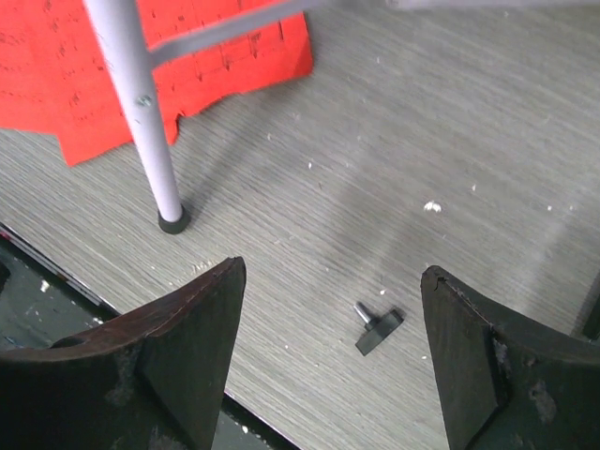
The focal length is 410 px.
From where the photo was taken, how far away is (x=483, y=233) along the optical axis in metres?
0.237

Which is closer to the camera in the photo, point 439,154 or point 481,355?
point 481,355

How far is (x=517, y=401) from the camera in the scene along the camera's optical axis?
0.222ft

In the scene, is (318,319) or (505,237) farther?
(318,319)

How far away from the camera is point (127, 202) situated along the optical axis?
31.3 cm

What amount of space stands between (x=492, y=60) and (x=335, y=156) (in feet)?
0.361

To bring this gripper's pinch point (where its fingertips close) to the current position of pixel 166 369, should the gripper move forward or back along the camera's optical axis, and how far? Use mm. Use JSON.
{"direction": "back", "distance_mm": 62}

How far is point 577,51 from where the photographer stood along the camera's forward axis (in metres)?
0.215

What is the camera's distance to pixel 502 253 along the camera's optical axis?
23.4 cm

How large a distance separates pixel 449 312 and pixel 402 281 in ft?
0.481

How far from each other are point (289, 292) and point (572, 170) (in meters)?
0.191

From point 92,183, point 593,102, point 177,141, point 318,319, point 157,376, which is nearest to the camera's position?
point 157,376

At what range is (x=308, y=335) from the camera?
27.6cm

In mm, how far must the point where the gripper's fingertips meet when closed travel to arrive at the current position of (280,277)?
134

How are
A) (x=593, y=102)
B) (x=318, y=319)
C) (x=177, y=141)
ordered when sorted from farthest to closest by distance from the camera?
1. (x=177, y=141)
2. (x=318, y=319)
3. (x=593, y=102)

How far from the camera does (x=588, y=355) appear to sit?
6.3 cm

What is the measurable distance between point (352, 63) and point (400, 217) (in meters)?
0.102

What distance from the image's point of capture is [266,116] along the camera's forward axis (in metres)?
0.275

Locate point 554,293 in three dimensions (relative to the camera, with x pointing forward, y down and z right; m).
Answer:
(0.226, 0.041, 0.151)

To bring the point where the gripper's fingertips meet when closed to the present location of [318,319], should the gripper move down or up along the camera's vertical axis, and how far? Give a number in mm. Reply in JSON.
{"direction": "down", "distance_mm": 46}

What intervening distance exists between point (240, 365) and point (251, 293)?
0.053 m

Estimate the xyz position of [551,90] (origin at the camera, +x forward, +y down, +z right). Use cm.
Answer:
(22.0, -7.8, 14.5)

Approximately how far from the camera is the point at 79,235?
1.077 ft

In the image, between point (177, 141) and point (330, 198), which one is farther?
point (177, 141)

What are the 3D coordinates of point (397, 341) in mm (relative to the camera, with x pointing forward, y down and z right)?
(257, 76, 63)

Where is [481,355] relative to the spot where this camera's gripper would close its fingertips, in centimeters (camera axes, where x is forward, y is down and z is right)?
(-6.5, 1.1, 2.8)

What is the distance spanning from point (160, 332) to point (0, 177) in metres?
0.342
